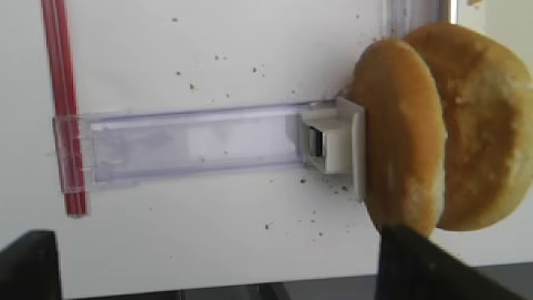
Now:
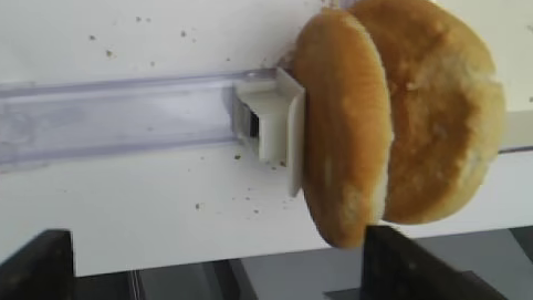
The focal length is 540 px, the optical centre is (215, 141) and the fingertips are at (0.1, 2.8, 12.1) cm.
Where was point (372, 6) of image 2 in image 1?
[419, 36]
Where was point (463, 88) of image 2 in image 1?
[505, 95]
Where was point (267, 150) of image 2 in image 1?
[332, 161]
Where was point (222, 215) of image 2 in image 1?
[289, 236]
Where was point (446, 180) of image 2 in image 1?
[498, 180]
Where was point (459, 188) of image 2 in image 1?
[510, 186]
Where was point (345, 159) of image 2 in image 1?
[405, 156]
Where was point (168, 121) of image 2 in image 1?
[242, 145]
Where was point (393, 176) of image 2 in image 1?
[449, 181]
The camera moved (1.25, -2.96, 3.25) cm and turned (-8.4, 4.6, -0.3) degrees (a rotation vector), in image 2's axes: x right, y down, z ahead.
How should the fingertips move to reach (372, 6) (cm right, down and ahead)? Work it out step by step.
Same point in image 1: (419, 36)
Lens distortion: small
With the camera's turn undone = (419, 36) rotated by (8.4, -4.6, 0.3) degrees = (379, -44)
Disparity in y = -44 − 6 = -50 px
Pixels from centre = -44 − 141 = -185 px
Depth = (focal length × move down − pixels from centre × move ahead) ÷ disparity = (540 × (-2.96) − (-185) × 3.25) ÷ (-50) = (-1598.4 − (-601.25)) ÷ (-50) = -997.15 ÷ (-50) = 19.9 cm
Right of the camera = (x − centre x) × depth ÷ focal length = (372 − 215) × 19.9 ÷ 540 = 5.8 cm
Down from the camera = (y − centre y) × depth ÷ focal length = (6 − 141) × 19.9 ÷ 540 = -5.0 cm
From the fingertips = (right, down, depth) − fingertips = (5.8, -5.0, 19.9) − (0.1, 2.8, 12.1) = (5.7, -7.8, 7.8) cm
Between the fingers? no
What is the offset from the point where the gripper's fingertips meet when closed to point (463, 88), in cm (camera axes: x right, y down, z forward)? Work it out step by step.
Same point in image 1: (505, 95)
Lens distortion: small
With the camera's turn undone = (505, 95) rotated by (8.4, -4.6, 0.3) degrees = (458, 18)
Disparity in y = 18 − 88 = -70 px
Pixels from centre = 18 − 141 = -123 px
Depth = (focal length × move down − pixels from centre × move ahead) ÷ disparity = (540 × (-2.96) − (-123) × 3.25) ÷ (-70) = (-1598.4 − (-399.75)) ÷ (-70) = -1198.65 ÷ (-70) = 17.1 cm
Right of the camera = (x − centre x) × depth ÷ focal length = (463 − 215) × 17.1 ÷ 540 = 7.9 cm
Down from the camera = (y − centre y) × depth ÷ focal length = (88 − 141) × 17.1 ÷ 540 = -1.7 cm
From the fingertips = (right, down, depth) − fingertips = (7.9, -1.7, 17.1) − (0.1, 2.8, 12.1) = (7.8, -4.5, 5.0) cm
Between the fingers? no
